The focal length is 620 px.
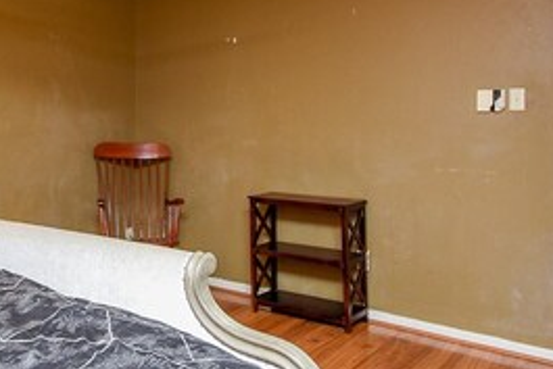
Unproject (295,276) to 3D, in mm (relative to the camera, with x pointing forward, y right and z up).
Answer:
(4240, 91, -594)

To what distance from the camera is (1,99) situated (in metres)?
3.63

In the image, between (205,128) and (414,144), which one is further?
(205,128)

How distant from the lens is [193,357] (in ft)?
4.52

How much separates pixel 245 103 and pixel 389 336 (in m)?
1.75

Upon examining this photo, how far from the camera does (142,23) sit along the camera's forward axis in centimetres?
471

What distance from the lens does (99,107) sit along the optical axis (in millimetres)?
4409

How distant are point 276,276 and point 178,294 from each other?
2637 mm

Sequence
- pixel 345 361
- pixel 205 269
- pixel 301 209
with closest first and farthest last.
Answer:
pixel 205 269 → pixel 345 361 → pixel 301 209

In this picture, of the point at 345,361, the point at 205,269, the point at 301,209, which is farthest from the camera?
the point at 301,209

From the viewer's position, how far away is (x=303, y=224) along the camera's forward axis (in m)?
4.15

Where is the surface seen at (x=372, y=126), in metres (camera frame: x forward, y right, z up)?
(3.92, 0.55, 0.37)

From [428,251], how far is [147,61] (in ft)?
8.10

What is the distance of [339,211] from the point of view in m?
3.85

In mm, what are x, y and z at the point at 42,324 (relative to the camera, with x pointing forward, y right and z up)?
(1483, -581, -347)

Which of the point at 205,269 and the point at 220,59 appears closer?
the point at 205,269

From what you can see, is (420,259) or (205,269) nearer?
(205,269)

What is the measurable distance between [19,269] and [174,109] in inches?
111

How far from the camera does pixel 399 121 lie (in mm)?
3846

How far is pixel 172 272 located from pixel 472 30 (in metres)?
2.60

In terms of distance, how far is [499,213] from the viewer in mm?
3643

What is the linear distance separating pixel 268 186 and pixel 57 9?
190cm

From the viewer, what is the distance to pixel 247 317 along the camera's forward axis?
12.9 feet
